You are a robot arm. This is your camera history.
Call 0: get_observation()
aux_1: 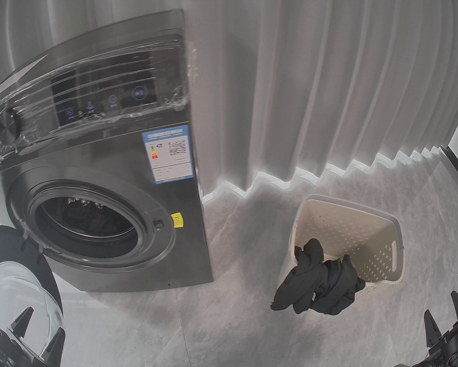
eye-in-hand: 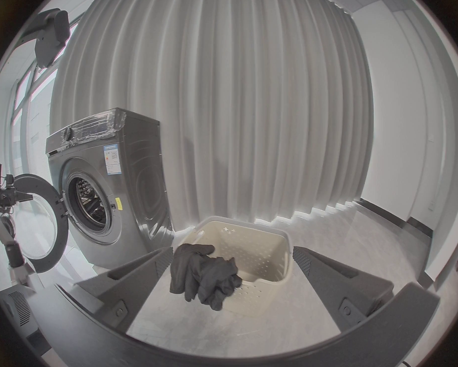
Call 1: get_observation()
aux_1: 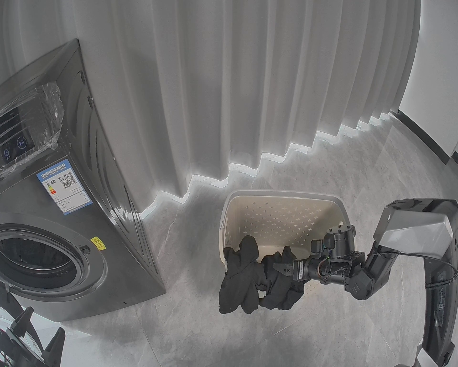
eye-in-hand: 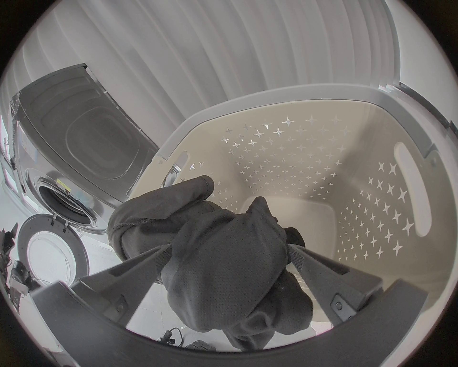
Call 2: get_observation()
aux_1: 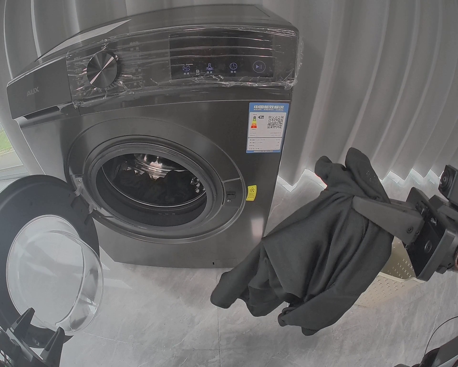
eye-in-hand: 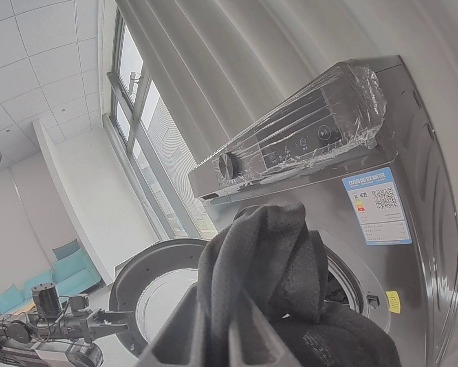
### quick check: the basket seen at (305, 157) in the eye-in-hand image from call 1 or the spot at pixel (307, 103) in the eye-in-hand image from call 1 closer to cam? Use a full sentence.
Comparing the basket seen at (305, 157) in the eye-in-hand image from call 1 and the spot at pixel (307, 103) in the eye-in-hand image from call 1, the smaller distance from the camera belongs to the spot at pixel (307, 103) in the eye-in-hand image from call 1.

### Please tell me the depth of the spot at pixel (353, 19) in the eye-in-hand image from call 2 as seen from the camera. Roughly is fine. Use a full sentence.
The distance between the lens and the spot at pixel (353, 19) in the eye-in-hand image from call 2 is 455 mm.

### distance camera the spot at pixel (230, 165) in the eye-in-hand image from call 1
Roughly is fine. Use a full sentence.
Looking through the camera, the spot at pixel (230, 165) in the eye-in-hand image from call 1 is about 343 mm away.

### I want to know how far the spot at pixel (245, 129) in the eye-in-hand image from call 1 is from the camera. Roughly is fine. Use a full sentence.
The depth at the spot at pixel (245, 129) in the eye-in-hand image from call 1 is 233 mm.

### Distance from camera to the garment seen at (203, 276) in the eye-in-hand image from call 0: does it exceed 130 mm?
yes

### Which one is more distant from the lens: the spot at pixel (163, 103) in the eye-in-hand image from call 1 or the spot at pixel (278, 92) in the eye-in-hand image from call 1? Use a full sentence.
Seen from the camera, of the spot at pixel (163, 103) in the eye-in-hand image from call 1 and the spot at pixel (278, 92) in the eye-in-hand image from call 1 the further one is the spot at pixel (163, 103) in the eye-in-hand image from call 1.

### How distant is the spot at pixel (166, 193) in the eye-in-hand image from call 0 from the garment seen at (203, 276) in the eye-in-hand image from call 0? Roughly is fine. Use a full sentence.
In the real scene, the garment seen at (203, 276) in the eye-in-hand image from call 0 and the spot at pixel (166, 193) in the eye-in-hand image from call 0 are separated by 649 mm, point to point.

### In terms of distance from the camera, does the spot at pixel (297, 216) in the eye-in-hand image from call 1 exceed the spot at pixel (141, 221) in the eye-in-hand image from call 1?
yes

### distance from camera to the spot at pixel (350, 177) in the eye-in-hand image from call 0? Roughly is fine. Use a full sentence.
In camera coordinates, the spot at pixel (350, 177) in the eye-in-hand image from call 0 has a depth of 1108 mm.

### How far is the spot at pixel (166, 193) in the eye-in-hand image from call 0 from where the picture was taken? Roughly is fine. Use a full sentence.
The distance between the camera and the spot at pixel (166, 193) in the eye-in-hand image from call 0 comes out to 834 mm.

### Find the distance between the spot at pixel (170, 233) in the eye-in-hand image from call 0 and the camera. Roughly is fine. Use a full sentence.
The spot at pixel (170, 233) in the eye-in-hand image from call 0 is at a depth of 838 mm.

